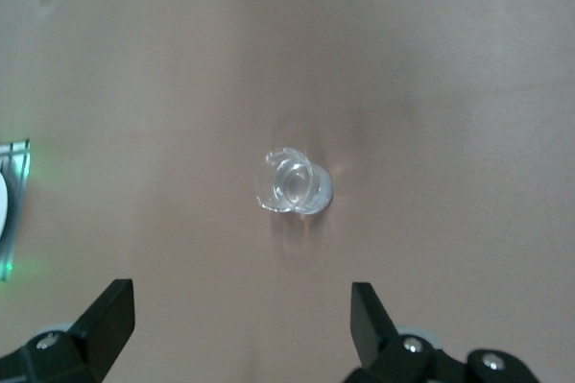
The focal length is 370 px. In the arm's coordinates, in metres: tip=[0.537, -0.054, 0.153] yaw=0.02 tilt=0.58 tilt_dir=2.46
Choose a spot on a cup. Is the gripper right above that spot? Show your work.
Cup: at (300, 195)
Where the gripper would land: (343, 268)
Offset right in the picture ~ -0.026 m
Offset up in the picture ~ 0.059 m
Picture right, in the arm's axes = (cos(yaw), sin(yaw)) = (cos(0.02), sin(0.02)) = (1.000, 0.020)
Picture up, in the arm's axes = (-sin(yaw), cos(yaw)) = (-0.020, 1.000)
Move = offset right * picture right + offset up * picture up = -0.026 * (1.000, 0.020) + 0.059 * (-0.020, 1.000) = (-0.027, 0.058) m
New position = tip + move = (0.537, -0.054) + (-0.027, 0.058) = (0.510, 0.004) m
Length of the move = sqrt((-0.027)**2 + 0.058**2) = 0.064 m
Lined up (within 0.02 m)? 0.064 >= 0.02, so no
